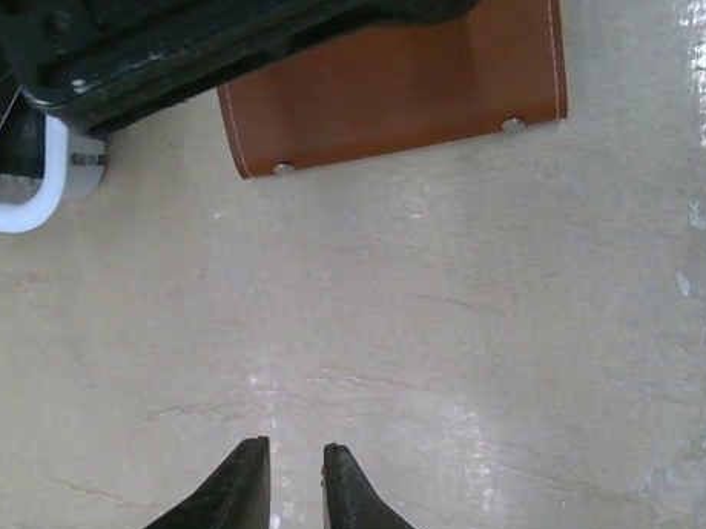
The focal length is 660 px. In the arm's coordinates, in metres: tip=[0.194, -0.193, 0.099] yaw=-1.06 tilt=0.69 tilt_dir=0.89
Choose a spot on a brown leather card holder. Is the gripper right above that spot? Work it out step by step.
Brown leather card holder: at (402, 88)
Spot straight below the gripper: (377, 366)
Gap right in the picture ≈ 0.008 m
Gap up in the picture ≈ 0.090 m
Picture right, in the arm's axes = (cos(yaw), sin(yaw)) = (cos(-1.06), sin(-1.06)) = (0.489, -0.872)
Picture up, in the arm's axes = (-sin(yaw), cos(yaw)) = (0.872, 0.489)
Move = gap right * picture right + gap up * picture up = 0.008 * (0.489, -0.872) + 0.090 * (0.872, 0.489) = (0.082, 0.037) m
Goal = tip + move = (0.194, -0.193) + (0.082, 0.037) = (0.276, -0.156) m
Distance to move = sqrt(0.082^2 + 0.037^2) = 0.090 m
Lined up (within 0.02 m)? 0.090 >= 0.02, so no
